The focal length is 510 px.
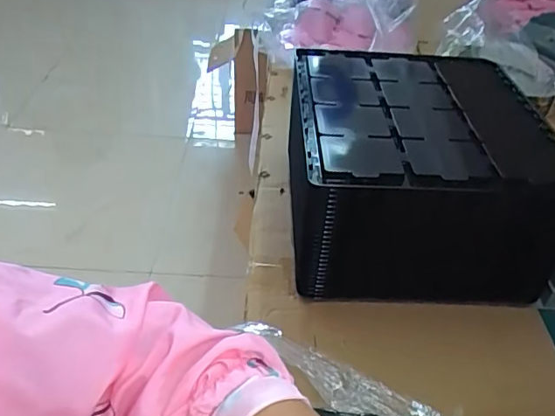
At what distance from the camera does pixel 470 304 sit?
700 millimetres

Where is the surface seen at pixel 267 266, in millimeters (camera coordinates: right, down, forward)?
(-15, 85, 749)

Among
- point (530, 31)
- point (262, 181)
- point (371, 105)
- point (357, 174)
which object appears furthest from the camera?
point (530, 31)

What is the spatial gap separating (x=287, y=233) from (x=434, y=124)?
271 millimetres

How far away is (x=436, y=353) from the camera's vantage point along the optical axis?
66.9 centimetres

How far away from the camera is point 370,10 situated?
4.702ft

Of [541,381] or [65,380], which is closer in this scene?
[65,380]

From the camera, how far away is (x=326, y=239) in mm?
623

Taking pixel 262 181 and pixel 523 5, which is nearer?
pixel 262 181

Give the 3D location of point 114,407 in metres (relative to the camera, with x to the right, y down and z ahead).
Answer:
(-0.073, 0.090, 0.233)

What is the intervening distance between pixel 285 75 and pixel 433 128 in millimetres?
583

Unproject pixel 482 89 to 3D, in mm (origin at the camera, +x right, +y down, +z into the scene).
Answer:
(345, -199, 854)

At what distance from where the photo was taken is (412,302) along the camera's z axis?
69.8 centimetres

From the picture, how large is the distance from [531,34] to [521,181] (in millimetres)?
901

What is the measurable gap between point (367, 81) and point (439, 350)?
0.41 m

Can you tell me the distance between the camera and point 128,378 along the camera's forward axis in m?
0.23

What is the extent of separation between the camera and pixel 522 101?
77.9 cm

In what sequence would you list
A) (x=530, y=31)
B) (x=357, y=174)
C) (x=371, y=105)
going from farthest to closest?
1. (x=530, y=31)
2. (x=371, y=105)
3. (x=357, y=174)

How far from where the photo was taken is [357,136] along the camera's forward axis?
65.9cm

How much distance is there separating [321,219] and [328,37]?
971 mm

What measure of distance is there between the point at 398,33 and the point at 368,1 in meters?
0.14

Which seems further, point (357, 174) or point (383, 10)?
point (383, 10)

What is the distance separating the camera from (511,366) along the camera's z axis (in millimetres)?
653
